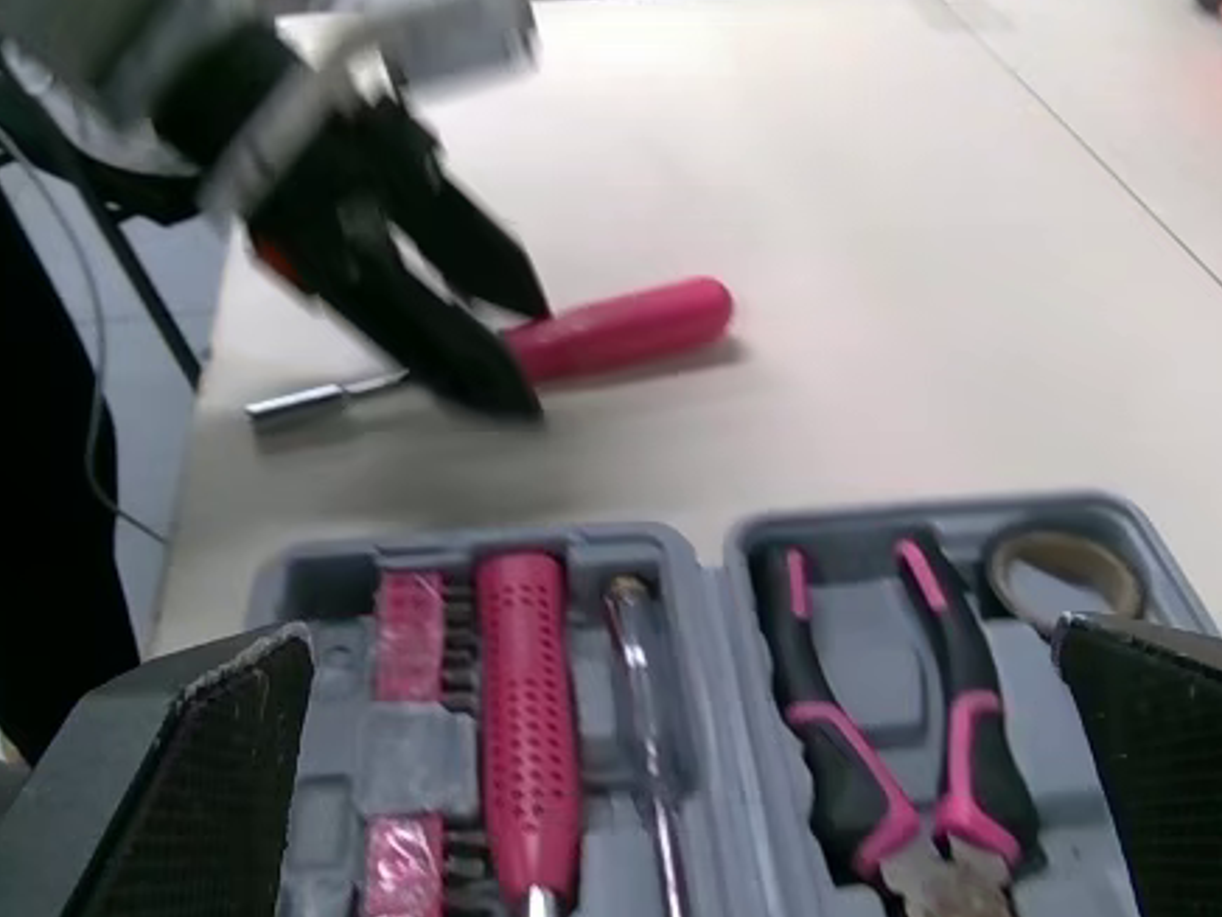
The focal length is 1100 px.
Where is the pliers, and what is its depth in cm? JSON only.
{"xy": [945, 876], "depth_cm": 23.2}
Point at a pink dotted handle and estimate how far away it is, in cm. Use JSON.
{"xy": [528, 713], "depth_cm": 26.3}
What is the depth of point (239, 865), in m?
0.080
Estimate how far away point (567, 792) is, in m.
0.251
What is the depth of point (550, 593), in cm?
29.4
